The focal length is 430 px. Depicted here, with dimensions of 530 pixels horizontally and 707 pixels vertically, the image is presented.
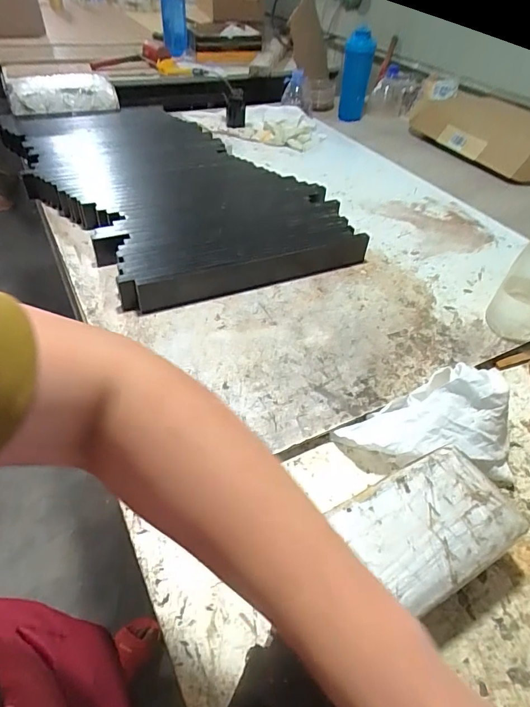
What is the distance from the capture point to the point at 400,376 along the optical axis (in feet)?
1.845

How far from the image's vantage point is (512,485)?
47.6 centimetres

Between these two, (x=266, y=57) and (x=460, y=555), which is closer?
(x=460, y=555)

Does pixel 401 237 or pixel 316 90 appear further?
pixel 316 90

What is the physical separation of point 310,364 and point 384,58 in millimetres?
1506

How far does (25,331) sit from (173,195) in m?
0.692

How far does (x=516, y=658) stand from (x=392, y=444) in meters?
0.201

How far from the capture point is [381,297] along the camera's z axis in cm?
68.5

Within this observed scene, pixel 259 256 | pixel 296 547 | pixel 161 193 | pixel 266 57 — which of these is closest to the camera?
pixel 296 547

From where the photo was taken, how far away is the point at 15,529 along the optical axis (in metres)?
1.270

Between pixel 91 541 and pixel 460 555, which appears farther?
pixel 91 541

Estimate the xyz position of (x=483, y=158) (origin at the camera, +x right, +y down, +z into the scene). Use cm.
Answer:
(55.7, -49.8, 109.1)

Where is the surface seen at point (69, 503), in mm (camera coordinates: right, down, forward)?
(-599, 458, 1310)

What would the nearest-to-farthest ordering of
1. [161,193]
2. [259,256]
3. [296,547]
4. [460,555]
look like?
[296,547] < [460,555] < [259,256] < [161,193]

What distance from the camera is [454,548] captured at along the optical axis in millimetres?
357

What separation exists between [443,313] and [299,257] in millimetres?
241

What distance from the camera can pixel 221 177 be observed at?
895 millimetres

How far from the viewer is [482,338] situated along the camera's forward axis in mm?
632

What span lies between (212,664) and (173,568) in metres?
0.082

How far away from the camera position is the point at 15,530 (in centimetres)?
127.0

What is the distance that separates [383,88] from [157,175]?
918 mm

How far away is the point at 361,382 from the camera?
54.9cm

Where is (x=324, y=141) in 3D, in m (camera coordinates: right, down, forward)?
(0.164, -0.582, 1.175)
